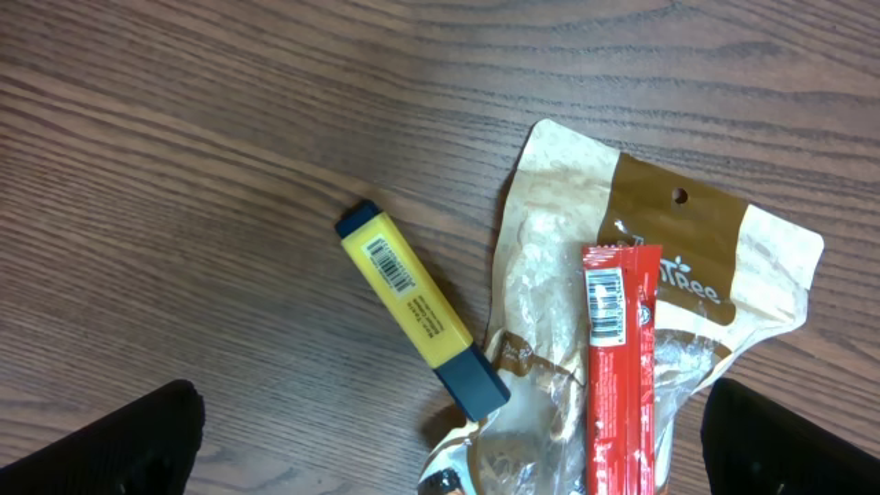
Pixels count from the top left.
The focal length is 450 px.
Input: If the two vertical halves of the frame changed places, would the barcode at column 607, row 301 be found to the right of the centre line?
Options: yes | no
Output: no
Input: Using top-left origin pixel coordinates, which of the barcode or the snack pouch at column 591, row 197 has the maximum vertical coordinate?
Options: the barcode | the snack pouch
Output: the barcode
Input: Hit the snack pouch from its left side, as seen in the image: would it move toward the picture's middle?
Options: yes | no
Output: no
